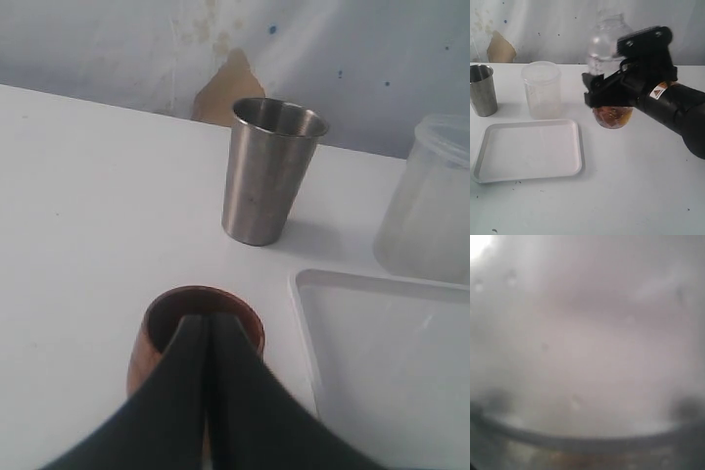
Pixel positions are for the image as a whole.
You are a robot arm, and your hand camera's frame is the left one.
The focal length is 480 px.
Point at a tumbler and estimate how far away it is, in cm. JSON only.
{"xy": [269, 171], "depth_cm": 41.8}
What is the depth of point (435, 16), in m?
0.68
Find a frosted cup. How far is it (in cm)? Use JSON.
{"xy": [448, 202], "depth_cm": 41.9}
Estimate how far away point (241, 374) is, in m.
0.09
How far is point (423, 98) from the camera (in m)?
0.74
